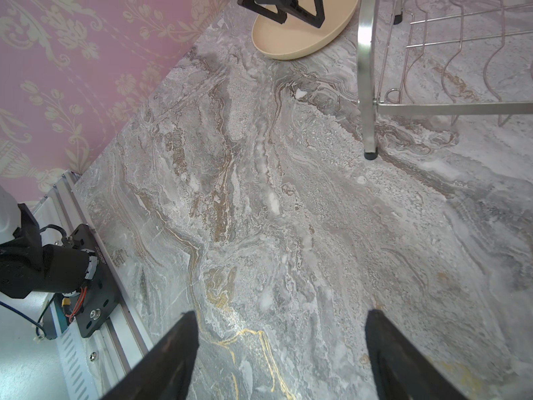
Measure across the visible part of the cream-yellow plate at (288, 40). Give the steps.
True span ≈ 17.9 cm
Edge pixels: (253, 42), (349, 19)
Span in the image = √((349 − 253)² + (42 − 19)²) = 99 px
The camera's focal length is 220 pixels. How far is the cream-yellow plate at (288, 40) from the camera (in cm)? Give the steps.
Depth = focal length × true span ÷ span in the image = 220 × 17.9 ÷ 99 = 39.8 cm
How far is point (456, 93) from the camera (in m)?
0.271
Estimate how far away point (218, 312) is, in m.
0.273
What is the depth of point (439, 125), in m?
0.264
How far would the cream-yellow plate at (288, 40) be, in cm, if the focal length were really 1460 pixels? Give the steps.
Depth = focal length × true span ÷ span in the image = 1460 × 17.9 ÷ 99 = 264.0 cm
